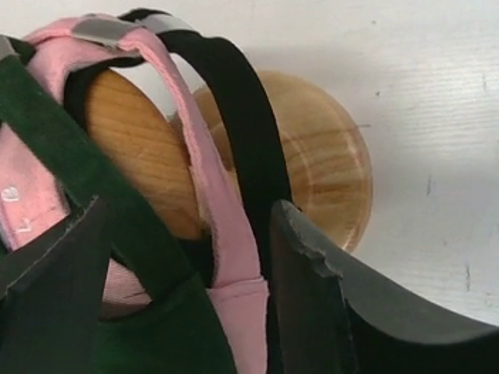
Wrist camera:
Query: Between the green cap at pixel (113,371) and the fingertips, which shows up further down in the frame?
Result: The green cap at pixel (113,371).
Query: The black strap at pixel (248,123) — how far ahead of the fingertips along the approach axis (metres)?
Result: 0.044 m.
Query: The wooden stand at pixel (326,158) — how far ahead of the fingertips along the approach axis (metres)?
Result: 0.139 m.
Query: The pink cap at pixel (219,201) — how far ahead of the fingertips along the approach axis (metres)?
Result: 0.023 m.
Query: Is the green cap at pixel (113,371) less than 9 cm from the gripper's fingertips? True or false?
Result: True.
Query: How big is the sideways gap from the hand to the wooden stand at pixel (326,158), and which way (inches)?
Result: 3.1 in to the right.
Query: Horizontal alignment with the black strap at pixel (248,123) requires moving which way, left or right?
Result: Right.
